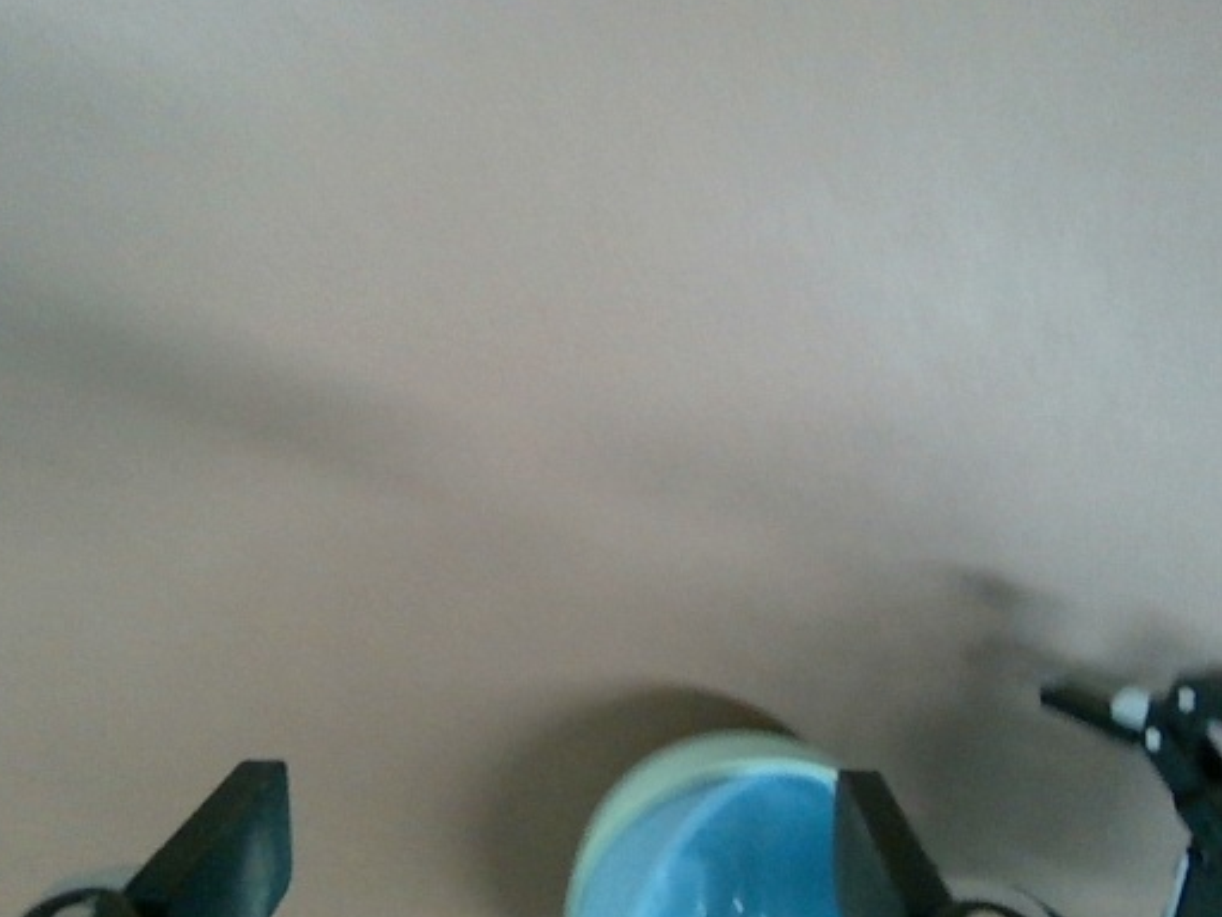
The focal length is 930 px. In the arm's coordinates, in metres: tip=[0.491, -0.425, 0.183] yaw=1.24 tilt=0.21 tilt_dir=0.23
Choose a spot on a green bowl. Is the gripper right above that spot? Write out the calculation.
Green bowl: at (707, 753)
Where the gripper would land: (535, 508)
Gap right in the picture: about 0.058 m
Gap up in the picture: about -0.088 m
Picture right, in the arm's axes = (cos(yaw), sin(yaw)) = (cos(1.24), sin(1.24)) = (0.325, 0.946)
Picture up, in the arm's axes = (-sin(yaw), cos(yaw)) = (-0.946, 0.325)
Move = gap right * picture right + gap up * picture up = 0.058 * (0.325, 0.946) + (-0.088) * (-0.946, 0.325) = (0.102, 0.026) m
New position = tip + move = (0.491, -0.425) + (0.102, 0.026) = (0.593, -0.399) m
Length of the move = sqrt(0.102^2 + 0.026^2) = 0.105 m
Lined up (within 0.02 m)? 0.105 >= 0.02, so no
